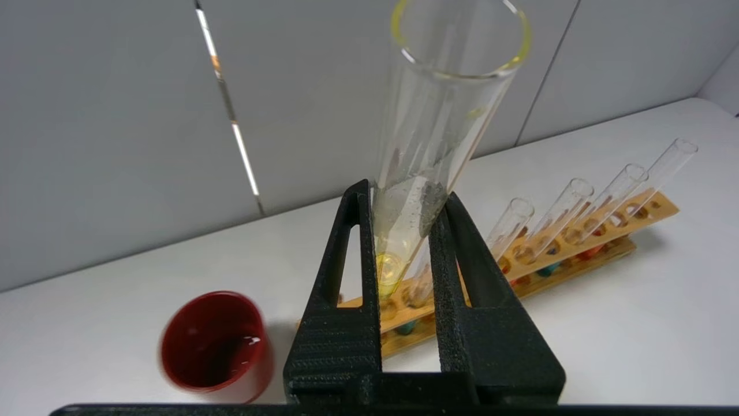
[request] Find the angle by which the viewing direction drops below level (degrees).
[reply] 52°.
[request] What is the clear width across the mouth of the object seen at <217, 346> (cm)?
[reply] 7.5 centimetres.
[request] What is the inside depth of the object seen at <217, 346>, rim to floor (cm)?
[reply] 8.8 centimetres.
